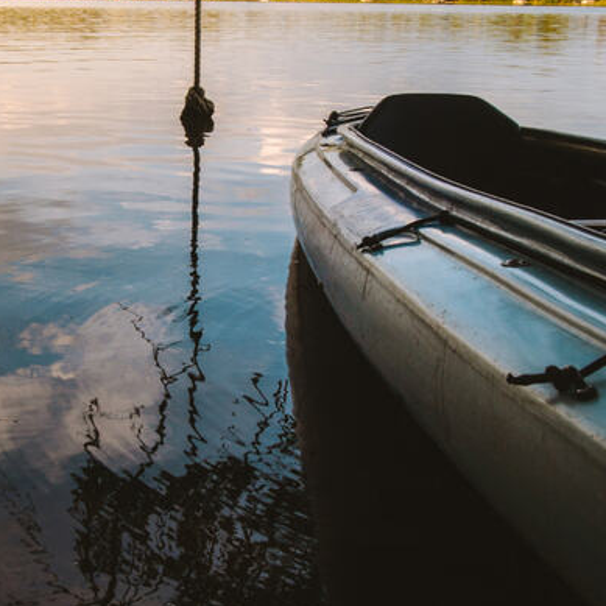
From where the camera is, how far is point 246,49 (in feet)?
100

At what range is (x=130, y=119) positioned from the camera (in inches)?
544

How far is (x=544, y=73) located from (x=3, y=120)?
1470 centimetres

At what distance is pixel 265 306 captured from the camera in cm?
592

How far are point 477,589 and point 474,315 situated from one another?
39.0 inches

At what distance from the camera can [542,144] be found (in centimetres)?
566

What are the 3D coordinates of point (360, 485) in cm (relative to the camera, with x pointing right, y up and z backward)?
(24, -79, -388)

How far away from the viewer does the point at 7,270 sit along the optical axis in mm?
6268

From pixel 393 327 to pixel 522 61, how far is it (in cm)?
2457

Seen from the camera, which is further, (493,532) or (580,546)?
(493,532)

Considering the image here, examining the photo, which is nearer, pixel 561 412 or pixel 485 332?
pixel 561 412

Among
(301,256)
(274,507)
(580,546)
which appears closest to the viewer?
(580,546)

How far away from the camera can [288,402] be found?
4.55m

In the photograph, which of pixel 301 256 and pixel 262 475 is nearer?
pixel 262 475

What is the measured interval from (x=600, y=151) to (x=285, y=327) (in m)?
2.20

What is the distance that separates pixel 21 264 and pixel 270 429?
3.13 meters

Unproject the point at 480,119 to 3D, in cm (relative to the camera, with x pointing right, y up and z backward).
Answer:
(120, 126, -586)

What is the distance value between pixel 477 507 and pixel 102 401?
74.1 inches

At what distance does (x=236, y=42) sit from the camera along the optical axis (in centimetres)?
3392

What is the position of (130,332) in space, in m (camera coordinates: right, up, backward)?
(-1.09, -0.18, -5.30)

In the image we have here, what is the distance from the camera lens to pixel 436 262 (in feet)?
11.9

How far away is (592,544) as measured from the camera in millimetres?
2298

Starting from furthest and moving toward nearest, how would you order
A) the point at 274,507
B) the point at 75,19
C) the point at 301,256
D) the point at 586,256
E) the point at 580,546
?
the point at 75,19 → the point at 301,256 → the point at 274,507 → the point at 586,256 → the point at 580,546
